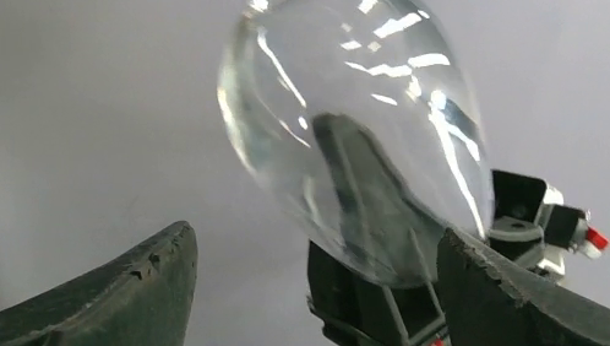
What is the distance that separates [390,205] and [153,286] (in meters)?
0.082

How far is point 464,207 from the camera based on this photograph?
6.78 inches

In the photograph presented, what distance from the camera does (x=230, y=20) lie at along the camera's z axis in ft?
1.983

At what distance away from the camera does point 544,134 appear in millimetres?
551

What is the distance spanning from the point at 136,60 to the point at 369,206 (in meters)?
0.522

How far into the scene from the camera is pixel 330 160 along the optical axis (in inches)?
6.37

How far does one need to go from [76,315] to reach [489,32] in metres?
0.549

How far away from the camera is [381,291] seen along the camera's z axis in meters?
0.198

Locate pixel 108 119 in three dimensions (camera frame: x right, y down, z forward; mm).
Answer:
(-232, -63, 633)

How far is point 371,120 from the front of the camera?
15.8cm

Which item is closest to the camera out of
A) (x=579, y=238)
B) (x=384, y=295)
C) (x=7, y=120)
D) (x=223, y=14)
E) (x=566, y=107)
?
(x=384, y=295)

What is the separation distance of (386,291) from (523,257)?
0.076 meters

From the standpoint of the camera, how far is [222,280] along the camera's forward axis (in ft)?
2.085

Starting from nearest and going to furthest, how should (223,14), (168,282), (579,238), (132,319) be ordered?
(132,319) < (168,282) < (579,238) < (223,14)

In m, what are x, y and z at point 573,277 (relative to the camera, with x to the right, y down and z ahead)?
(0.293, 0.114, 0.563)

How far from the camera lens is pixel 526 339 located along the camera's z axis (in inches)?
3.25

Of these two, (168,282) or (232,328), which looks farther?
(232,328)

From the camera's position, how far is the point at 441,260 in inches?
5.58

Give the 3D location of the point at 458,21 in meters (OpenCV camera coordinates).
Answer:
(0.164, -0.160, 0.556)

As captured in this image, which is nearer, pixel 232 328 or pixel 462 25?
pixel 462 25

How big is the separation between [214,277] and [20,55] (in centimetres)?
35.2

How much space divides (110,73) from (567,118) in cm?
51.3
